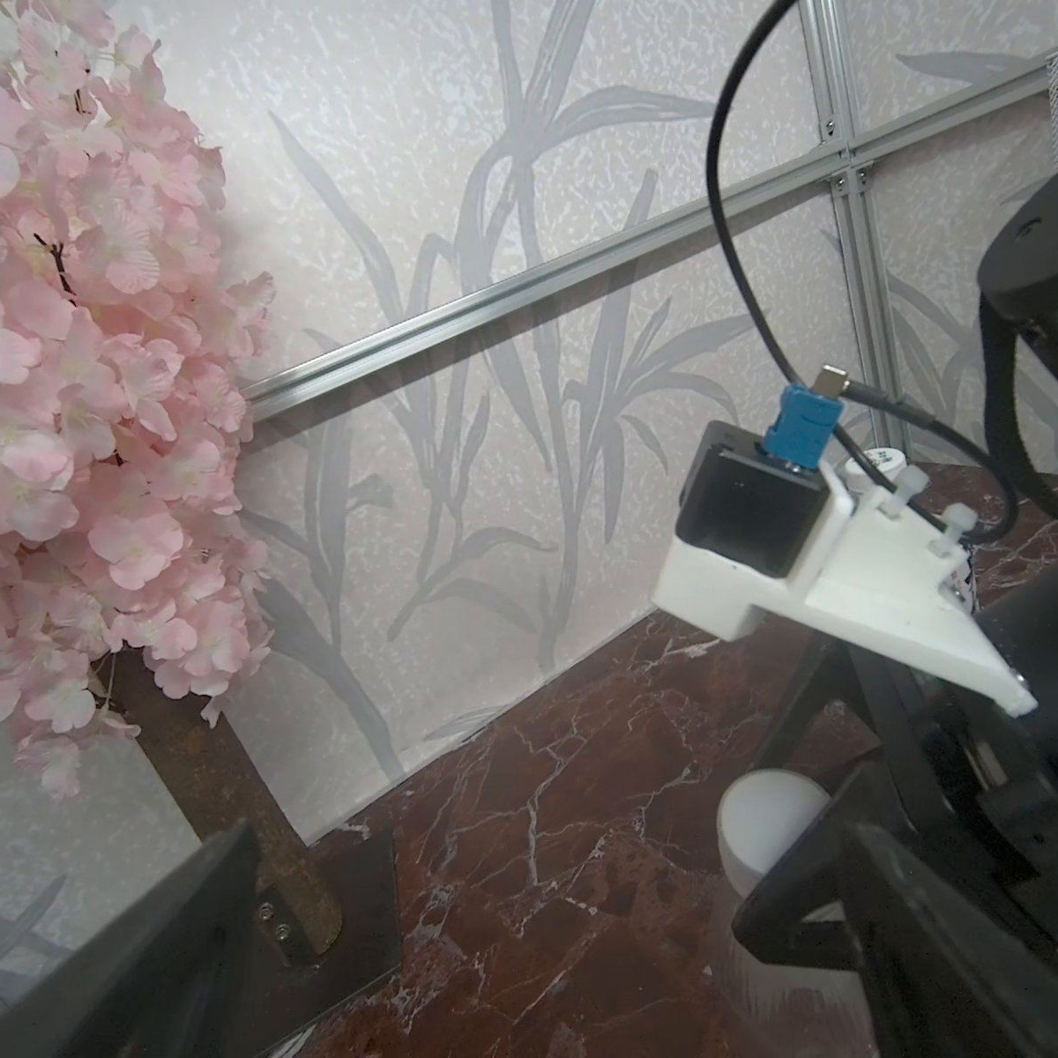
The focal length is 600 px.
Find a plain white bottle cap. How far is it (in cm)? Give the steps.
Location: (772, 802)
Edge pixels: (721, 859), (797, 774)
Span in the image = sqrt((797 - 721)^2 + (859 - 774)^2) = 114 px
True span: about 3.9 cm
Depth = focal length * true span / span in the image = 600 * 3.9 / 114 = 20.5 cm
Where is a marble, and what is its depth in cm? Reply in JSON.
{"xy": [555, 831], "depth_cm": 49.2}
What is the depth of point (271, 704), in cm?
60.0
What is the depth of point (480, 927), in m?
0.442
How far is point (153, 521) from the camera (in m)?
0.322
